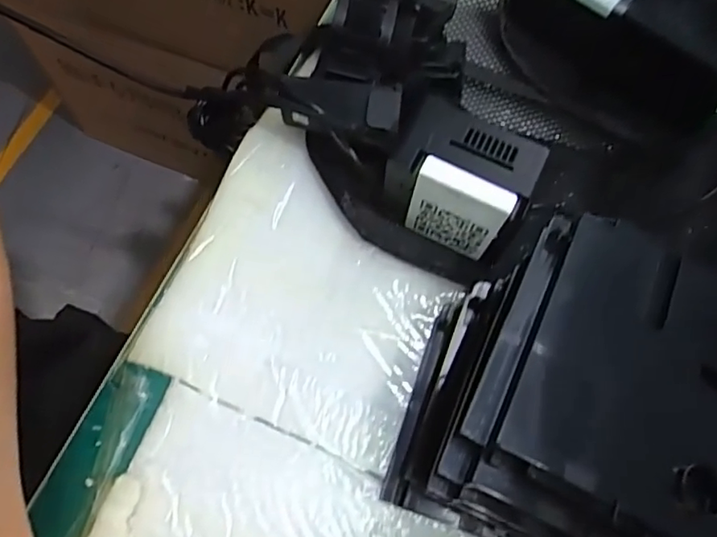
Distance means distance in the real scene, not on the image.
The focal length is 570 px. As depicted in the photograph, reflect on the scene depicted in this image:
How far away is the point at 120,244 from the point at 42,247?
0.133 metres

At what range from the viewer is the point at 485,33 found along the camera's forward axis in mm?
409

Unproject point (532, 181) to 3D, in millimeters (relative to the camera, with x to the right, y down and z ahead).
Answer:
(87, -44, 285)

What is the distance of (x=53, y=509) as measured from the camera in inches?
12.13

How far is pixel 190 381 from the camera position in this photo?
324 millimetres

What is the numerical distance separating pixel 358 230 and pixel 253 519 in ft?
0.568

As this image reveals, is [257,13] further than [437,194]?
Yes

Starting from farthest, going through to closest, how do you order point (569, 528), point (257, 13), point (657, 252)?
point (257, 13) > point (657, 252) > point (569, 528)

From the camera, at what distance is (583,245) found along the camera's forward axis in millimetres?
264

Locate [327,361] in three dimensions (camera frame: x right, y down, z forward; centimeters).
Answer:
(-1.8, 5.4, 33.1)

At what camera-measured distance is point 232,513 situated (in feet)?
0.996

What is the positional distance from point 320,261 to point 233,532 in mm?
156

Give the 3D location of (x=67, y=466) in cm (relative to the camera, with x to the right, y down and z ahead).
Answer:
(-15.9, 10.9, 31.6)

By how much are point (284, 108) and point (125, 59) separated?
594 millimetres

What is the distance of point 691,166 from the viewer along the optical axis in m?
0.346

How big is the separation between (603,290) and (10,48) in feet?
3.941

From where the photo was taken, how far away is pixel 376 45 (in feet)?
1.113

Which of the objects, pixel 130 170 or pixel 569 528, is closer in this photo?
pixel 569 528

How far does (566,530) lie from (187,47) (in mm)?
713

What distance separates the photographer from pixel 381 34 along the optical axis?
0.334m

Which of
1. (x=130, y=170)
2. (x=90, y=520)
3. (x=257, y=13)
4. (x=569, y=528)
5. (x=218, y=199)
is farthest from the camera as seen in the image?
(x=130, y=170)

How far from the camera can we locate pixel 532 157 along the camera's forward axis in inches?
11.43
